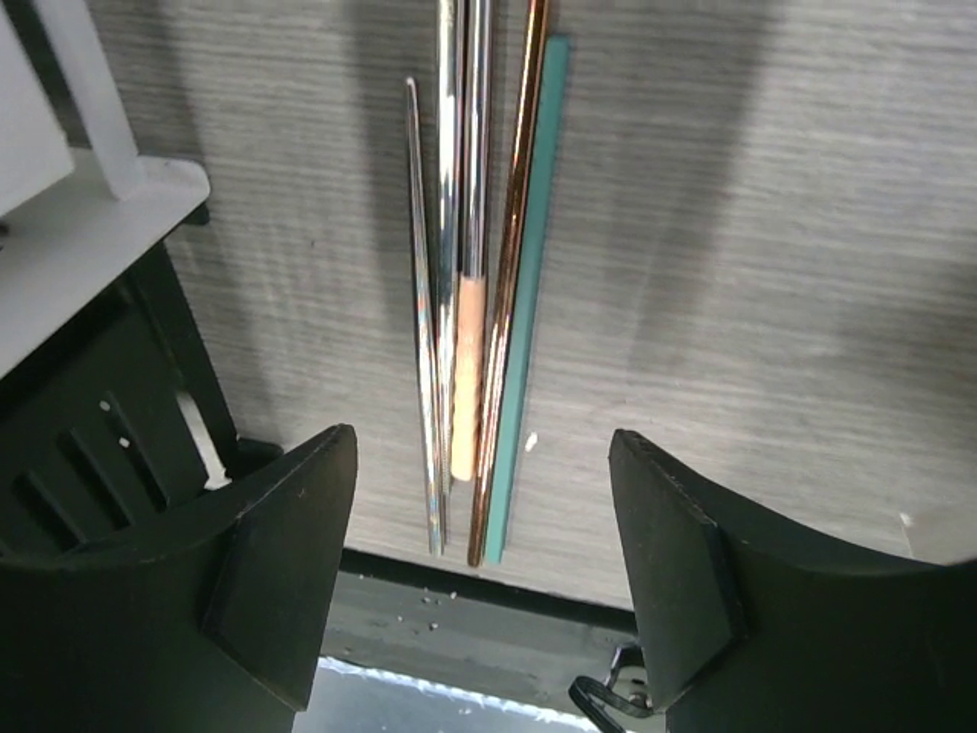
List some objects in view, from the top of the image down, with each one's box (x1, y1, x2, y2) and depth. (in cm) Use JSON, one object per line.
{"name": "copper metal chopstick", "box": [467, 0, 550, 567], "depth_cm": 12.5}
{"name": "metal stick with beige tip", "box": [450, 0, 495, 481], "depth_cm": 11.9}
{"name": "copper metal chopstick", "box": [435, 0, 467, 496], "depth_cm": 11.4}
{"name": "teal chopstick", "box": [485, 35, 569, 563], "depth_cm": 12.4}
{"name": "copper metal chopstick", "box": [405, 78, 446, 556], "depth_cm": 18.1}

